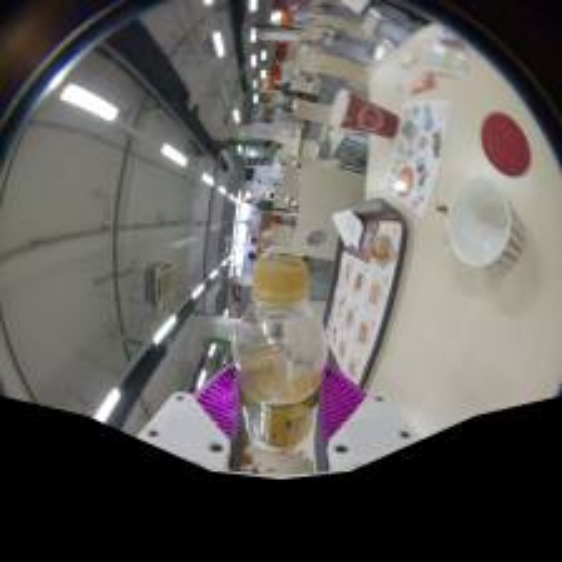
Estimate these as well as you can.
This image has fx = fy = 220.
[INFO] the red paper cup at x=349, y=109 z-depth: 11.1 inches
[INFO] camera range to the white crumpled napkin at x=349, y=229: 19.2 inches
